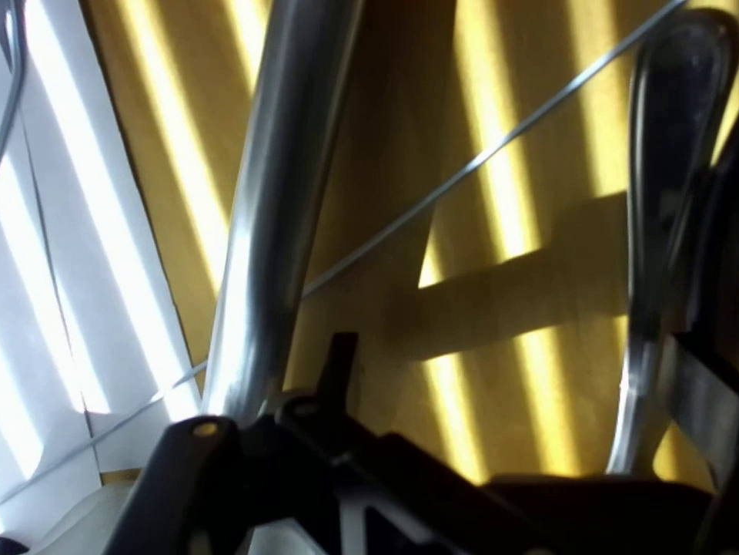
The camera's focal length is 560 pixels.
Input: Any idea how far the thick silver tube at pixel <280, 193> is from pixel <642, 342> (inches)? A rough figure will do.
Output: Around 4 inches.
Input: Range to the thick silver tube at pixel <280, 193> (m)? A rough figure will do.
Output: Around 0.14 metres.
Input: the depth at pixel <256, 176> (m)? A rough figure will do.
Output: Around 0.14 metres.
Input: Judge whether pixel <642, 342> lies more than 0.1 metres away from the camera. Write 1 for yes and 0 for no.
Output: 1
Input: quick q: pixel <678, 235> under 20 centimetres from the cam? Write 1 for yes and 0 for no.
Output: 1
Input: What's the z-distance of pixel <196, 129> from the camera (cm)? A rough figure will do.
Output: Around 16 centimetres.
